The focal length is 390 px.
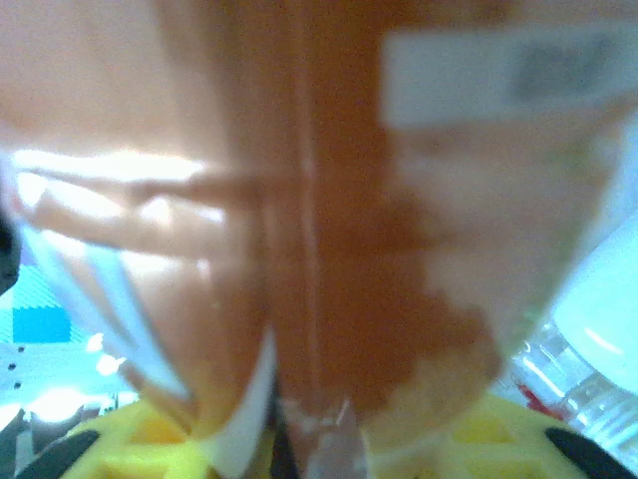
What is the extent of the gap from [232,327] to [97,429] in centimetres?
3.1

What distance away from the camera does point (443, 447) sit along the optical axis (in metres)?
0.06

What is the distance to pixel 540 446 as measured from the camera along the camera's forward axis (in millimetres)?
58

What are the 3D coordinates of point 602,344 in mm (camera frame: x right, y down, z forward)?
(123, 44, 166)

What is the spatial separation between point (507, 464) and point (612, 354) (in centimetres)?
14.9

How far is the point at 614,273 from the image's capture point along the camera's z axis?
164 mm

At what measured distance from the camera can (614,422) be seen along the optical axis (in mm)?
181

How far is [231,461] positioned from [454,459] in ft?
0.11

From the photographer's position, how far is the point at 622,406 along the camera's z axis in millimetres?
181

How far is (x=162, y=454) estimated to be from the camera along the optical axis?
5.7 centimetres

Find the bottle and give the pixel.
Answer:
[339,200]

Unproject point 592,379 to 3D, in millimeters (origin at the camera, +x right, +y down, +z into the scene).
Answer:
(137, 68, 190)

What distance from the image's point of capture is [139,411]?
7.0cm

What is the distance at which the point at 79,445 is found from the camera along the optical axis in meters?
0.06
